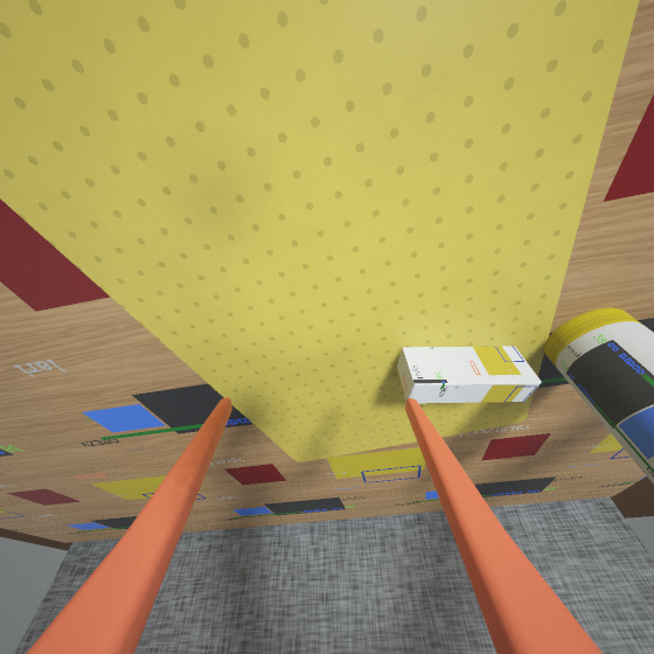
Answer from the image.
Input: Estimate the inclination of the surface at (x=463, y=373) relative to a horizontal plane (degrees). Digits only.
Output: 90
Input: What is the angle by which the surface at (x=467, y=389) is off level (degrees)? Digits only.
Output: 2
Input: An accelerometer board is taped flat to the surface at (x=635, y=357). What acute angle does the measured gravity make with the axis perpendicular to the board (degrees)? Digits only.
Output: 90
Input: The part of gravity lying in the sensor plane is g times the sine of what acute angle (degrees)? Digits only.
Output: 42
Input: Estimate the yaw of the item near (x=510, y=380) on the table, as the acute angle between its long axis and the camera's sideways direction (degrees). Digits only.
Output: 1
